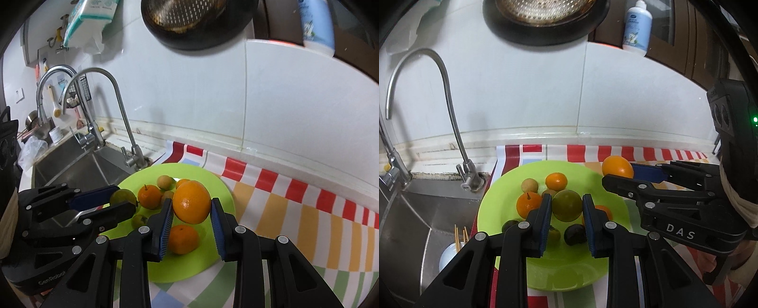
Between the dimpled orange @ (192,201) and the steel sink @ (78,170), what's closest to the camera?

dimpled orange

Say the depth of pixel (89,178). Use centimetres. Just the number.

34.8

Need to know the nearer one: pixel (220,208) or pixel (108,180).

pixel (220,208)

